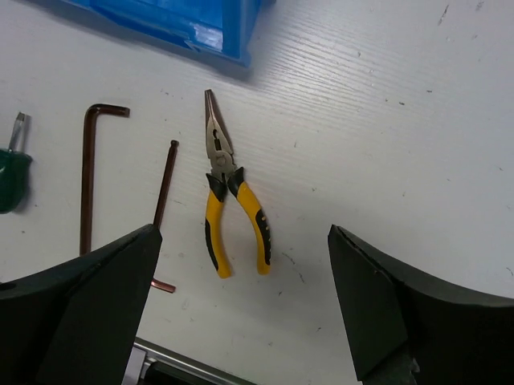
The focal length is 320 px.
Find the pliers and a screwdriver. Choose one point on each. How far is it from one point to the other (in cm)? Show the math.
Pliers: at (226, 176), depth ≈ 27.1 cm
Screwdriver: at (14, 162), depth ≈ 28.9 cm
Gap in the image plane ≈ 19.9 cm
Depth gap = 28.9 - 27.1 = 1.8 cm
Distance = √(gap in the image plane² + depth gap²) = √(19.9² + 1.8²) = 20.0 cm
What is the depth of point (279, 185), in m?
0.28
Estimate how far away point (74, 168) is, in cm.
29.9
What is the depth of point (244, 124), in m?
0.27
